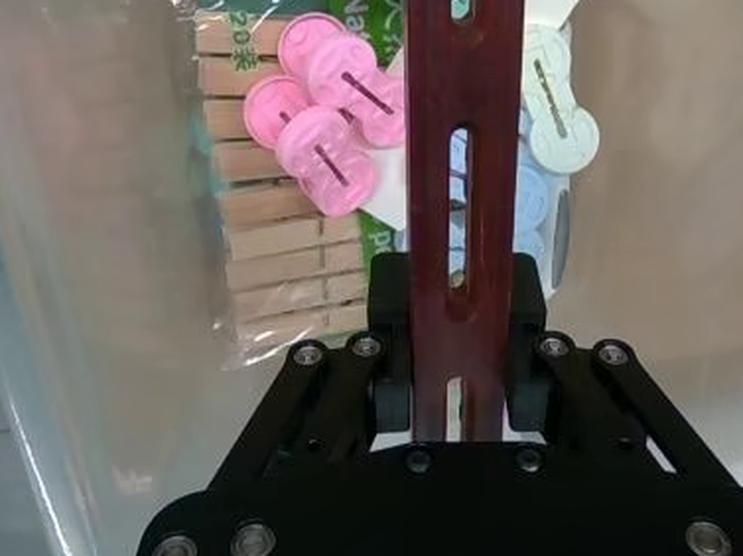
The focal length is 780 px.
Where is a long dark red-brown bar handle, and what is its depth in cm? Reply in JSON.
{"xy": [464, 64], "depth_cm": 14.1}
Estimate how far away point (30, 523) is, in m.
1.038
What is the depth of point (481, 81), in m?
0.142
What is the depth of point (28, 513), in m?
1.030
